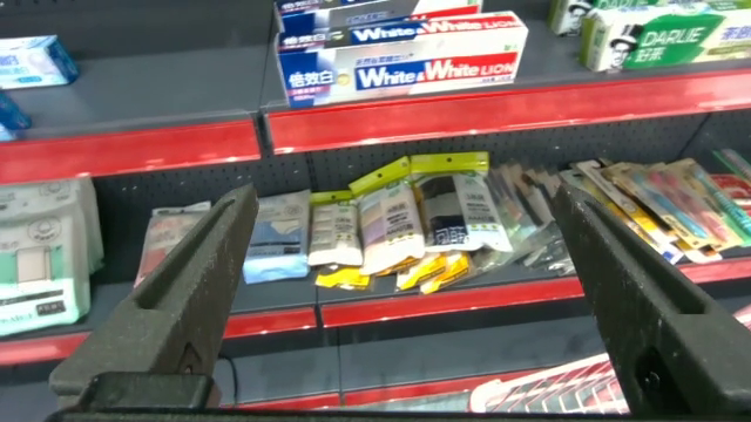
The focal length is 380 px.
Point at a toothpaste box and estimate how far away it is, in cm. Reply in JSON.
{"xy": [437, 54], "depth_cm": 34.9}
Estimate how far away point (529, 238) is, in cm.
68.9
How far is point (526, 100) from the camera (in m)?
0.382
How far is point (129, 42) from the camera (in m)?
0.483
